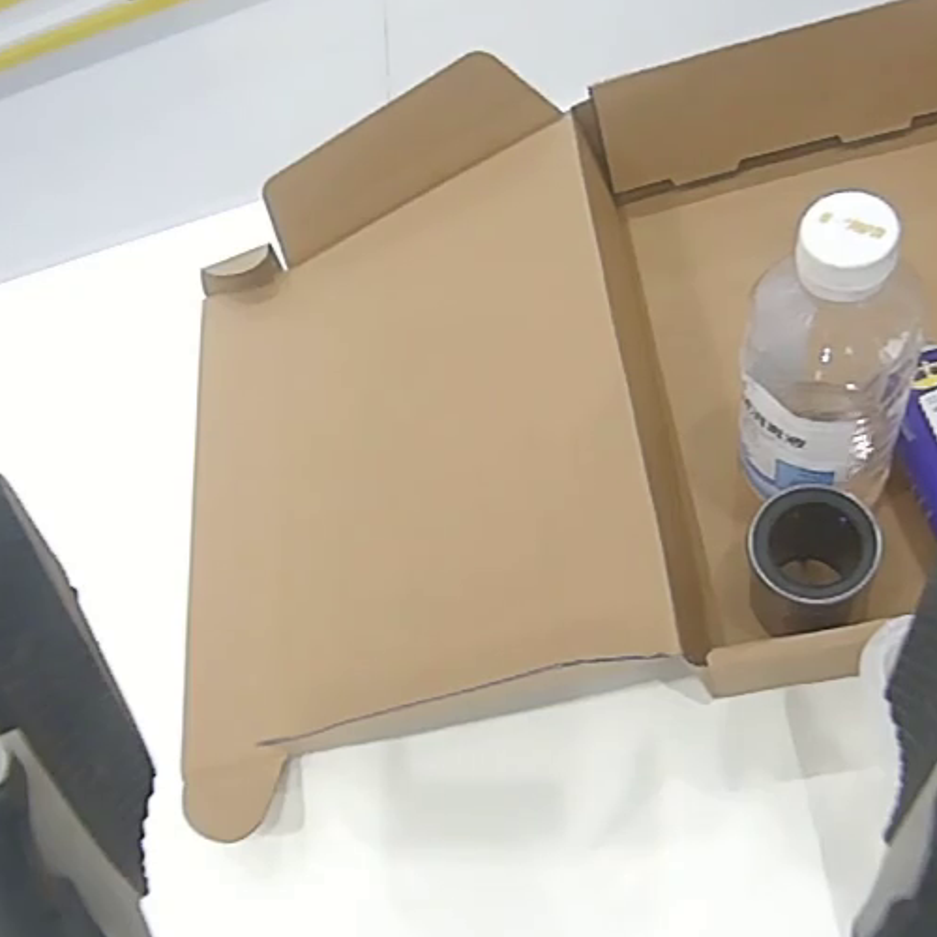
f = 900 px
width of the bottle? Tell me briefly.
I'd say 0.057m.
